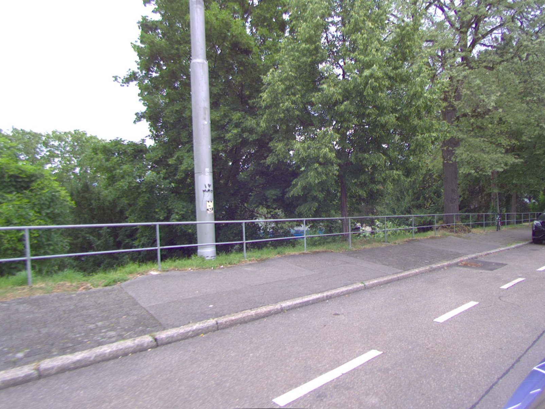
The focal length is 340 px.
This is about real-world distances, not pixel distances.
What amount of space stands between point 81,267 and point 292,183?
10.8 metres

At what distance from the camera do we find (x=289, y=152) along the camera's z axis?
10051 millimetres

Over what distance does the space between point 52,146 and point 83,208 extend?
30.8m

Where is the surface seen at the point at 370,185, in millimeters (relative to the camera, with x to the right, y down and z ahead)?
(2901, -531, 10057)

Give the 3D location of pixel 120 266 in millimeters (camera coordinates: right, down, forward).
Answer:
(-6654, 2607, 14793)

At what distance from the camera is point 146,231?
12819 millimetres

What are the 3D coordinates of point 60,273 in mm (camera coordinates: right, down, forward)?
(-8994, 2805, 14381)

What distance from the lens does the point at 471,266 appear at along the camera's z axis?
867cm

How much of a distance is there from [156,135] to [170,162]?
166 centimetres

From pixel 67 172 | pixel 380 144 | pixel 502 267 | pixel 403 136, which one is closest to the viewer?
pixel 502 267

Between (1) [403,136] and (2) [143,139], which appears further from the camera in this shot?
(2) [143,139]

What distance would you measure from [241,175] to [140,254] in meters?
6.19

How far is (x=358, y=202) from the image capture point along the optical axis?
12673 millimetres

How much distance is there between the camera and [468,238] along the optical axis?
13.9 metres

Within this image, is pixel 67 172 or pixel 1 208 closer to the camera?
pixel 1 208

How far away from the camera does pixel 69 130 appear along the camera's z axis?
46.1 meters

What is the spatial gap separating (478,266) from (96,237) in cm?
1618

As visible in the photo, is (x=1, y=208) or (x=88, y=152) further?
(x=88, y=152)

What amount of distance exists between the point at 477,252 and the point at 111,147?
41.8 feet

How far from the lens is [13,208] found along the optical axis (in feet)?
20.8

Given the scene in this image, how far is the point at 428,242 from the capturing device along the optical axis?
12.0m

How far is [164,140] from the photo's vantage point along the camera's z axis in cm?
1243

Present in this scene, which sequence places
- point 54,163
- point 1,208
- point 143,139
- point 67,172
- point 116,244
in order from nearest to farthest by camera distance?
point 1,208
point 143,139
point 116,244
point 67,172
point 54,163
